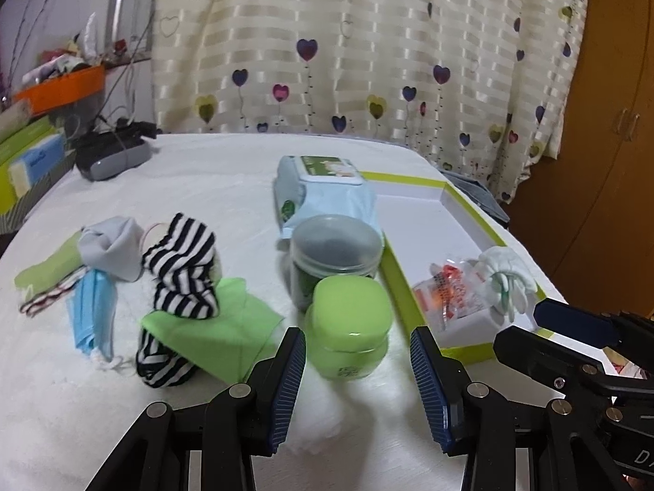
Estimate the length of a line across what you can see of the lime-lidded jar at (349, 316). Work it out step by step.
True span ≈ 6.8 cm
Edge pixels: (340, 379), (355, 276)
Span in pixels = √((355 - 340)² + (379 - 276)²) = 104 px
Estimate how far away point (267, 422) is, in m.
0.069
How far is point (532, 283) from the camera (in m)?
0.240
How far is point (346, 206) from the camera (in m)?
0.266
